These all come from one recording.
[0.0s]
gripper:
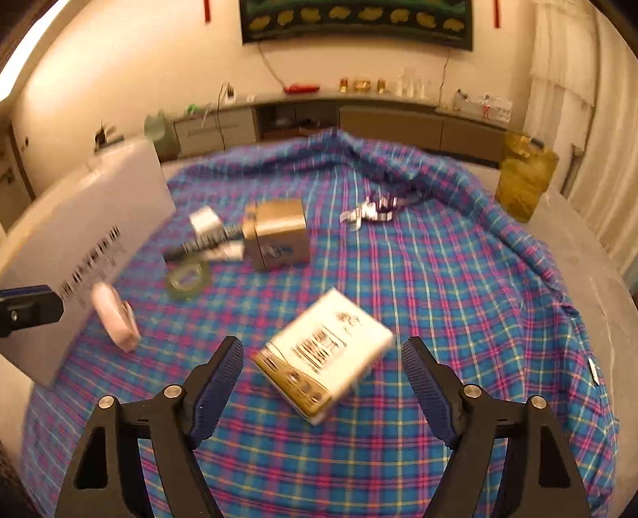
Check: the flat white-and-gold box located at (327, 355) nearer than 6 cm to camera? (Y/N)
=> N
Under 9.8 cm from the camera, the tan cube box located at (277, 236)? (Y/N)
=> N
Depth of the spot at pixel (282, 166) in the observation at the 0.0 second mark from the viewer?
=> Estimated at 35.1 cm.
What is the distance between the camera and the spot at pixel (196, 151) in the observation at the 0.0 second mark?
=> Around 148.5 cm.
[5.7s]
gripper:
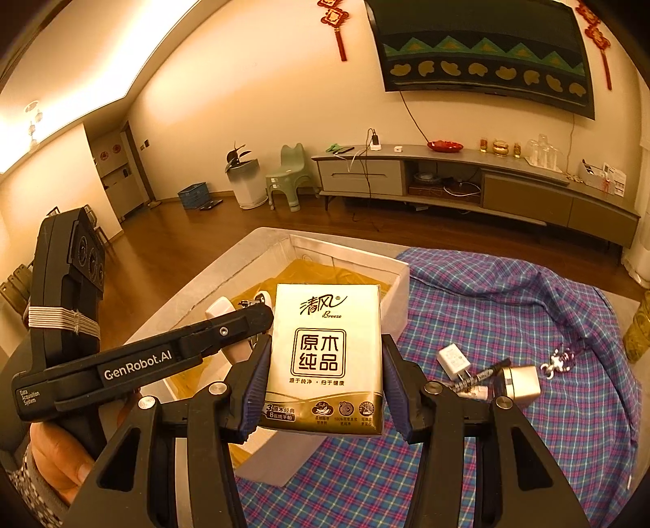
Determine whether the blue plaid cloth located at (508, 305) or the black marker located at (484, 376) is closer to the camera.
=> The black marker is nearer.
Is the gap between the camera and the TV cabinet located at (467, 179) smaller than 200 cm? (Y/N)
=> Y
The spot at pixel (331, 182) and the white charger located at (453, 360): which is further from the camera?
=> That's the spot at pixel (331, 182).
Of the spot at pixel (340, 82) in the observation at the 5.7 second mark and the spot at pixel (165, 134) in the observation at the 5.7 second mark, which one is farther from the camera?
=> I'd go with the spot at pixel (165, 134) in the observation at the 5.7 second mark.
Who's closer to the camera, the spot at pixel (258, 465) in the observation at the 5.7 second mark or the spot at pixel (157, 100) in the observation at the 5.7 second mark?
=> That would be the spot at pixel (258, 465) in the observation at the 5.7 second mark.
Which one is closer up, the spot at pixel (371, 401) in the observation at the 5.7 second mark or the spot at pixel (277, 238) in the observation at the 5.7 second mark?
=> The nearer one is the spot at pixel (371, 401) in the observation at the 5.7 second mark.
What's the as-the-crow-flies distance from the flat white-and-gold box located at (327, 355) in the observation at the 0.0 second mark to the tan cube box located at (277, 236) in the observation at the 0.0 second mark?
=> It's about 10.4 cm.
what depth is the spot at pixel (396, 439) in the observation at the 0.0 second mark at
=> Close to 11.6 cm.
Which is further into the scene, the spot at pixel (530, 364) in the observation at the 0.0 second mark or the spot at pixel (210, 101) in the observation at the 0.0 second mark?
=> The spot at pixel (210, 101) in the observation at the 0.0 second mark is more distant.
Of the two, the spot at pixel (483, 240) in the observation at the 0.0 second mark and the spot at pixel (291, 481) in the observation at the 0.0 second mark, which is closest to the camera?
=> The spot at pixel (291, 481) in the observation at the 0.0 second mark, by the look of it.
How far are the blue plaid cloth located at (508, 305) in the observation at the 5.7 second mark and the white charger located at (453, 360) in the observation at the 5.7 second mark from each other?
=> I'd say 17.4 cm.
